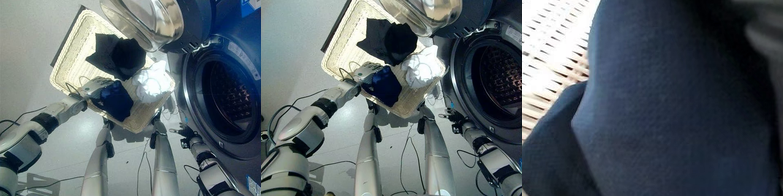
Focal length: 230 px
Of the two, the surface at (767, 43) and the surface at (596, 71), the one nearest the camera is the surface at (767, 43).
Along the camera's viewing axis, the surface at (661, 132) is 7.1 centimetres out.
The distance from the camera to the surface at (623, 87) is 7.4 centimetres.
The surface at (686, 134) appears at a camera distance of 6.9 centimetres.
Straight-line distance, the surface at (661, 132) to the surface at (596, 71): 3.1 centimetres.
Measured in 3D, the distance from the surface at (712, 69) to the surface at (686, 134) is 2.1 centimetres.
The surface at (712, 69) appears at a camera distance of 6.9 centimetres.
